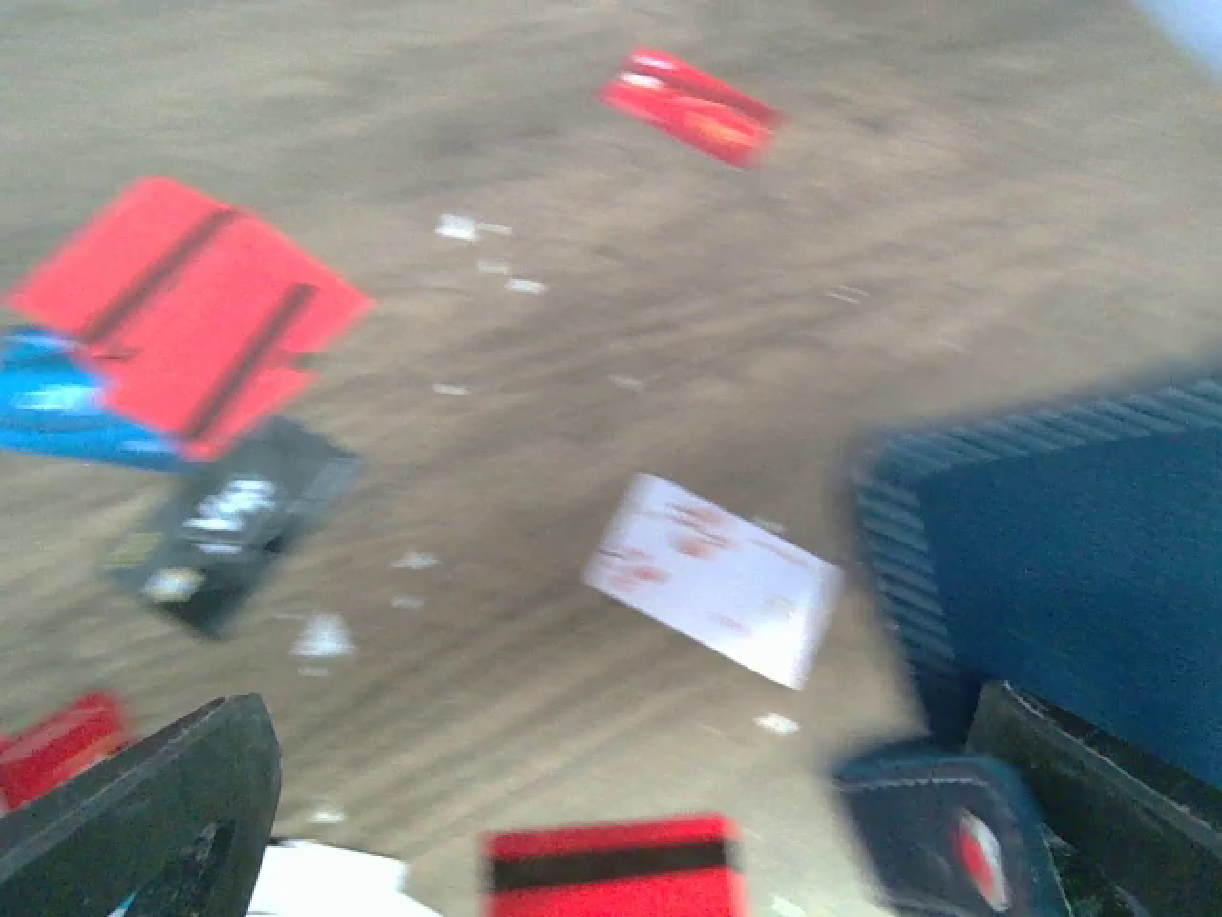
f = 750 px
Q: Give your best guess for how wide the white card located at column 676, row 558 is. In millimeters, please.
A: 52 millimeters
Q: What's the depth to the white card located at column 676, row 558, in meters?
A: 0.298 meters
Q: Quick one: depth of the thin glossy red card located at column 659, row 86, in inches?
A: 16.1 inches
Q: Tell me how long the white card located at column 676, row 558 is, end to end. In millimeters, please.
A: 93 millimeters
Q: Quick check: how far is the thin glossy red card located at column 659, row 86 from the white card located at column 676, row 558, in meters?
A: 0.269 meters
